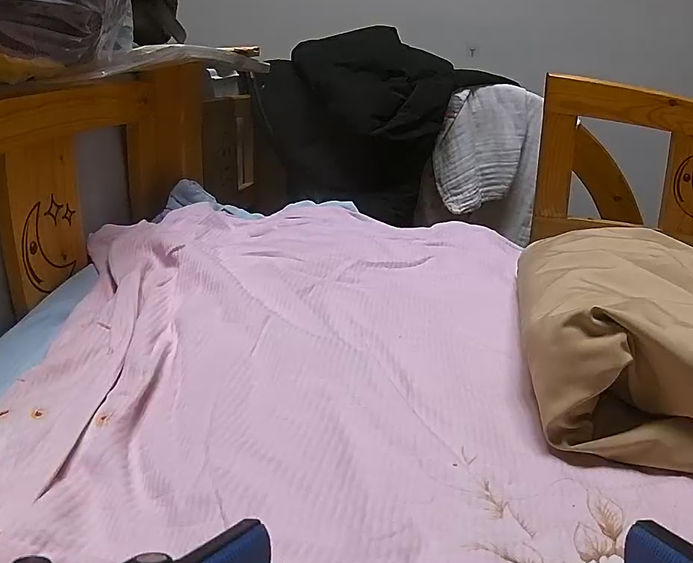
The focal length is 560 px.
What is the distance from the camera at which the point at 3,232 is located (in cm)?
45.0

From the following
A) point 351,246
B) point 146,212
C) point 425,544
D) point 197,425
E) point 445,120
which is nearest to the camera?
point 425,544

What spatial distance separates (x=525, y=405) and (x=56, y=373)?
0.344 meters

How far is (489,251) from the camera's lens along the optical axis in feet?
1.999

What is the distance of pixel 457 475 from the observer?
27.6 cm

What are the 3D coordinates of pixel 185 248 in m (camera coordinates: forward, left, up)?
(0.563, 0.167, 0.038)

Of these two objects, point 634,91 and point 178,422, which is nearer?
point 178,422

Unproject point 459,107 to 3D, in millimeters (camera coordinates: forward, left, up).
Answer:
(1077, -214, 357)

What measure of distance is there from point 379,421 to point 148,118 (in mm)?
575

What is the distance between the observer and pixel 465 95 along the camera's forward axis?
107.9 cm

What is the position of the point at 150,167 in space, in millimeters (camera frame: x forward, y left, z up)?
(730, 273, 163)

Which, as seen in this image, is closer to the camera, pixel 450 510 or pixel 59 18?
pixel 450 510

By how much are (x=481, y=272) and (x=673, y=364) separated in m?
0.300

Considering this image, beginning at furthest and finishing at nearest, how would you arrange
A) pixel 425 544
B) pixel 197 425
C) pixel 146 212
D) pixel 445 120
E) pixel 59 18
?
pixel 445 120, pixel 146 212, pixel 59 18, pixel 197 425, pixel 425 544

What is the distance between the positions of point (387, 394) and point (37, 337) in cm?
31.7

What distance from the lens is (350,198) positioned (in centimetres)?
103.3

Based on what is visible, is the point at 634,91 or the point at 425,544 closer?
the point at 425,544

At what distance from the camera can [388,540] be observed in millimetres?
231

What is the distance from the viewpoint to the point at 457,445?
301 millimetres

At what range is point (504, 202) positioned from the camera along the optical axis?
3.780ft

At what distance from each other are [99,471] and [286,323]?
19.3cm

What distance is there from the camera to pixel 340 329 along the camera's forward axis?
429mm

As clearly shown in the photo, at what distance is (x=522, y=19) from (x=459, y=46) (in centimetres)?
25.5
